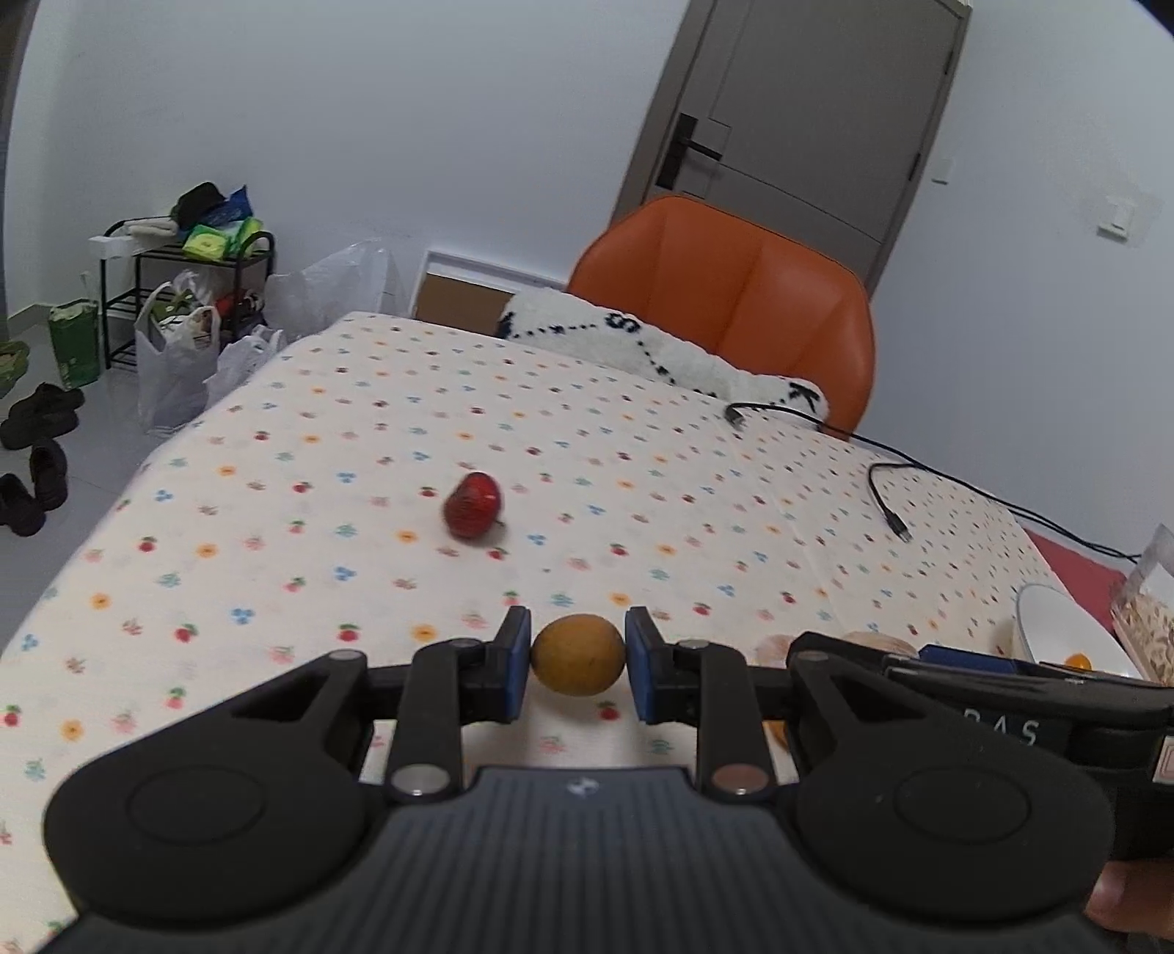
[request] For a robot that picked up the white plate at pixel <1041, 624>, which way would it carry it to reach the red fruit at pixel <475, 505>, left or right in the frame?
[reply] left
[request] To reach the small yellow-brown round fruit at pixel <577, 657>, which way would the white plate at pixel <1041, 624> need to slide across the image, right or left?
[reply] left
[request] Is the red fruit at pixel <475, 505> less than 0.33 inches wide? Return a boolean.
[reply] false
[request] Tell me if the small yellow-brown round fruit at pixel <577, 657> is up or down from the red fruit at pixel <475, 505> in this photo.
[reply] down
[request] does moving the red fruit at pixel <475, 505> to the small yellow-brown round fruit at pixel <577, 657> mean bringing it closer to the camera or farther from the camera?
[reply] closer
